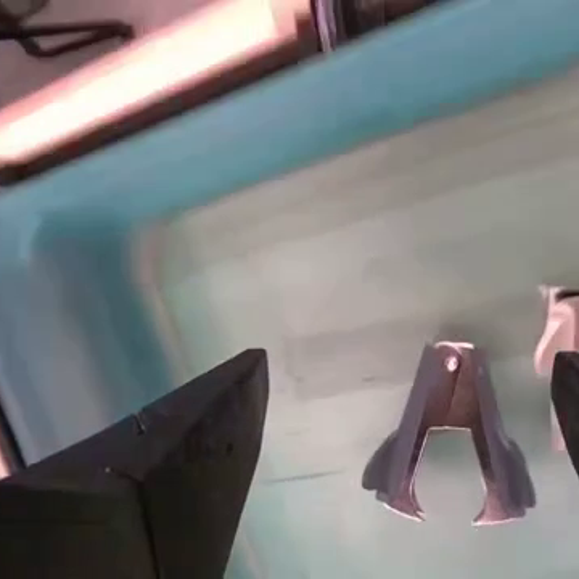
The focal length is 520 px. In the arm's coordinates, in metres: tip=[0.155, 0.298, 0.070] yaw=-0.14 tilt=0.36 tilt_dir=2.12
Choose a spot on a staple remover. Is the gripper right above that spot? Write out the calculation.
Staple remover: at (452, 399)
Spot straight below the gripper: (442, 340)
Offset right in the picture: about 0.004 m
Offset up in the picture: about -0.018 m
Picture right, in the arm's axes = (cos(yaw), sin(yaw)) = (cos(-0.14), sin(-0.14)) = (0.990, -0.140)
Picture up, in the arm's axes = (-sin(yaw), cos(yaw)) = (0.140, 0.990)
Move = offset right * picture right + offset up * picture up = 0.004 * (0.990, -0.140) + (-0.018) * (0.140, 0.990) = (0.001, -0.018) m
New position = tip + move = (0.155, 0.298) + (0.001, -0.018) = (0.156, 0.280) m
Distance to move = sqrt(0.001^2 + (-0.018)^2) = 0.018 m
Lined up (within 0.02 m)? 0.018 < 0.02, so yes
